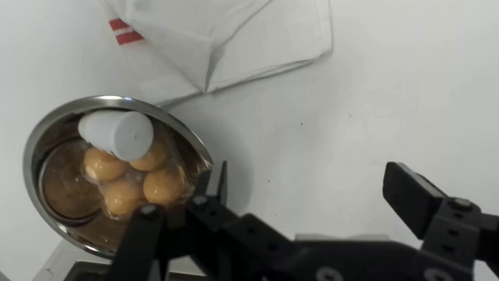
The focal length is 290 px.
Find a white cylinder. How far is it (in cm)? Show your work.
Location: (132, 134)
Endpoints: (86, 114), (150, 145)
Apparent size = √((150 - 86)² + (145 - 114)²) = 71 px
Actual size ≈ 6.4 cm
Depth = focal length × actual size / apparent size = 290 × 6.4 / 71 = 26.1 cm
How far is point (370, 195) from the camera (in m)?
0.394
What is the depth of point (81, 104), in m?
0.257
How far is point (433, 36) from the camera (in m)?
0.310
